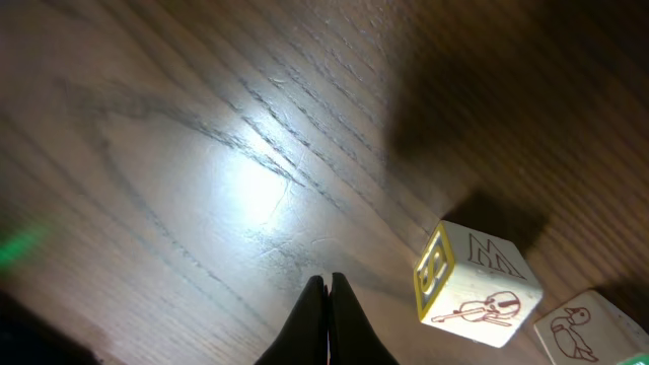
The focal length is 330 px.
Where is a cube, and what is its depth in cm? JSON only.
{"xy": [479, 292], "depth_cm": 10.9}
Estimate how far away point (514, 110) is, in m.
0.11
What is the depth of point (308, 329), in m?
0.06
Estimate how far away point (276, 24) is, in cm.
11.3
